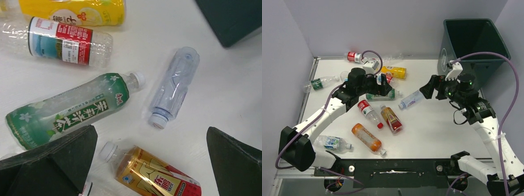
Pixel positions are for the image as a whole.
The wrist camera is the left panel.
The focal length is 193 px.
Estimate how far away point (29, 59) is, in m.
0.33
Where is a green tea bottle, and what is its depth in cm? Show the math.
Position in the image: (68, 113)
Opposite edges: (12, 134), (144, 80)
Apparent size = sqrt((144 - 12)^2 + (134 - 80)^2) = 143 px
Real size: about 21.5 cm
Depth = focal length * real size / apparent size = 193 * 21.5 / 143 = 29.0 cm
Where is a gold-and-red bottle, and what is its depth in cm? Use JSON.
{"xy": [157, 176], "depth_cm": 30.4}
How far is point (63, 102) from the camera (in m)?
0.28
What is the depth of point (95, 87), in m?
0.30
